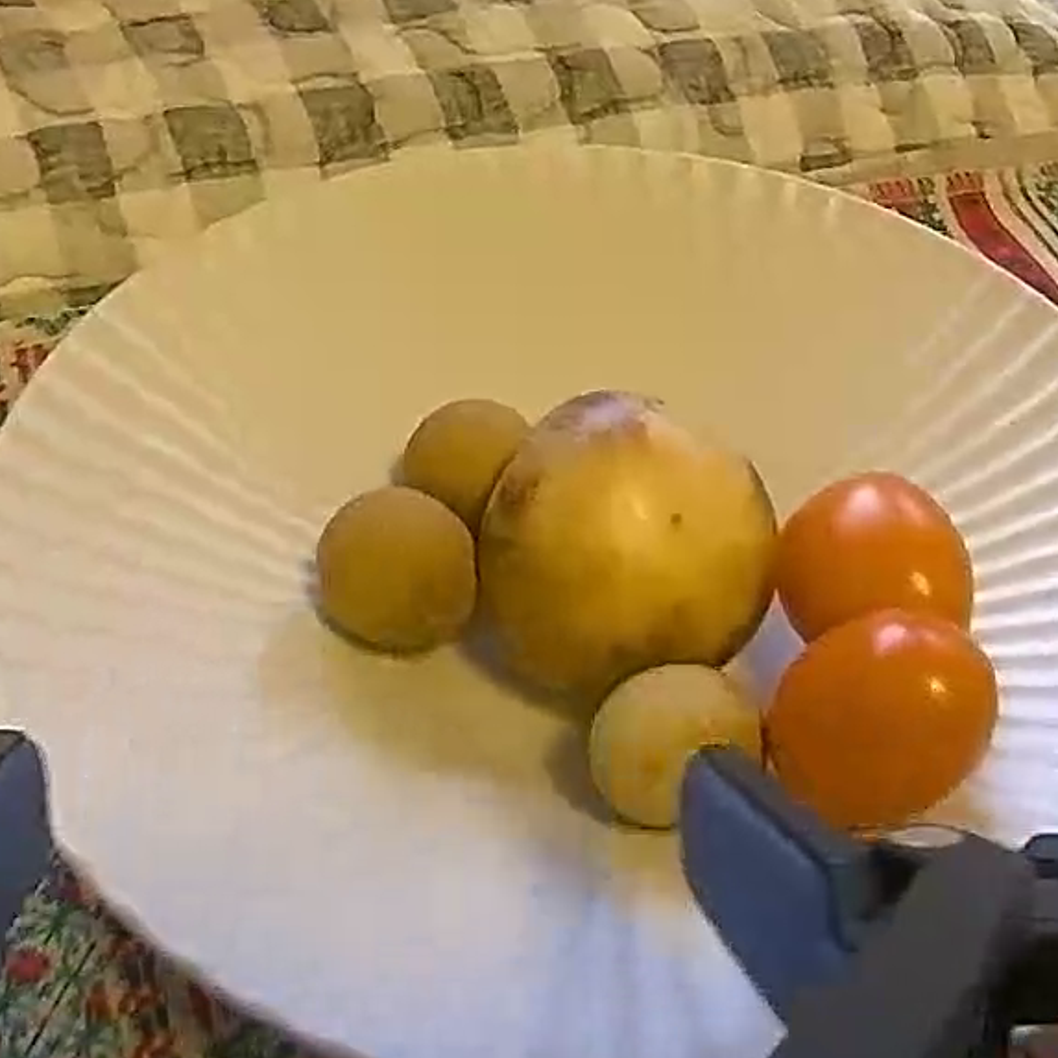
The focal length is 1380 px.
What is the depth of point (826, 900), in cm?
10.0
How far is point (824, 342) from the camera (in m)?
0.27
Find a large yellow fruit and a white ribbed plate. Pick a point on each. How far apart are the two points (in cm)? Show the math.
Large yellow fruit: pixel (625, 538), depth ≈ 21.1 cm
White ribbed plate: pixel (379, 855), depth ≈ 19.2 cm
Difference across the image ≈ 5.9 cm
Depth difference = 21.1 - 19.2 = 1.9 cm
Total distance = sqrt(difference across the image^2 + depth difference^2) = sqrt(5.9^2 + 1.9^2) = 6.2 cm
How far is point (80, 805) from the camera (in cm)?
17.8
